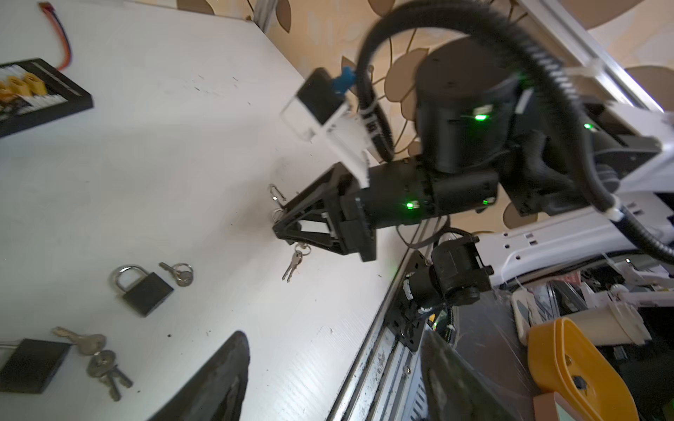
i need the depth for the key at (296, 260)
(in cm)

The distance between the lens and the key at (296, 260) is 33.8 centimeters.

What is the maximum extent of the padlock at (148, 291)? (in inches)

The maximum extent of the padlock at (148, 291) is roughly 2.2 inches.

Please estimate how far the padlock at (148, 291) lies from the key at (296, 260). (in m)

The Euclidean distance from the padlock at (148, 291) to the key at (296, 260) measures 0.167 meters.

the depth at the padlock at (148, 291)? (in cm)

The distance from the camera to the padlock at (148, 291) is 23.6 centimeters.

